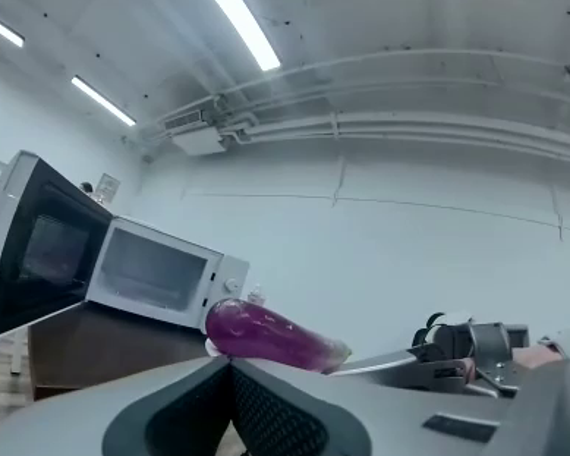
What's the depth of the point at column 345, row 289 in this frame, in m?
Answer:
2.13
What's the range from the camera to the point at column 139, row 261, in m?
Answer:
0.51
From where the camera sits, does the point at column 390, row 326 lie nearer than the point at column 126, row 71?
Answer:
yes
Is the point at column 428, row 153 more remote from the camera than the point at column 151, row 163?
Answer:
no
